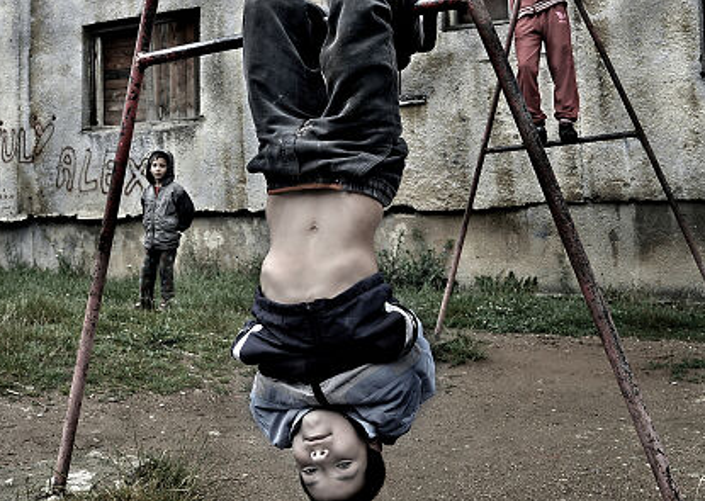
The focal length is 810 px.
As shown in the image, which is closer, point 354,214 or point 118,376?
point 354,214

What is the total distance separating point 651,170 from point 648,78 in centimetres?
83

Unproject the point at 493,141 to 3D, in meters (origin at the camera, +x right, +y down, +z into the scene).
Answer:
(1.34, -1.03, 7.66)

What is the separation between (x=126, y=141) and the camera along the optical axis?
121 inches

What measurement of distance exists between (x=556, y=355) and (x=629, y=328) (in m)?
0.96

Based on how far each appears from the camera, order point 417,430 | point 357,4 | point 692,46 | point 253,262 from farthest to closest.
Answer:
point 253,262 → point 692,46 → point 417,430 → point 357,4

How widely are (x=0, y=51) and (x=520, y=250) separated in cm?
705

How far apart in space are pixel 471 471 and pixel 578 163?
4.44m

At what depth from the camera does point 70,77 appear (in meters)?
9.69

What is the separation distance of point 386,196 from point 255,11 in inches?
30.4

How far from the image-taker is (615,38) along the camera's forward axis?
725 centimetres

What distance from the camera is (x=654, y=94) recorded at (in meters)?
7.11

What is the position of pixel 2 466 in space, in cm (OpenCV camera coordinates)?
(-147, 90, 346)

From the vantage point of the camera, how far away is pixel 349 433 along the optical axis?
238 centimetres

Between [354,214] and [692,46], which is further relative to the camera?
[692,46]

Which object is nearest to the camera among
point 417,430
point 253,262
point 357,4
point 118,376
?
point 357,4

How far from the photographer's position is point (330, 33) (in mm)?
2447

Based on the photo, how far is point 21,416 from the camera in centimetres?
419

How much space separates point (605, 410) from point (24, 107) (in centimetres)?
822

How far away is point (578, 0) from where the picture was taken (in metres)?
4.54

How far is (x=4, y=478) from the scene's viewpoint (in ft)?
10.9

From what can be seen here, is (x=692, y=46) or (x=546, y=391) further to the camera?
(x=692, y=46)

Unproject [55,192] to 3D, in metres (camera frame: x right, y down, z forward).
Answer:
(-3.62, -0.71, 9.80)
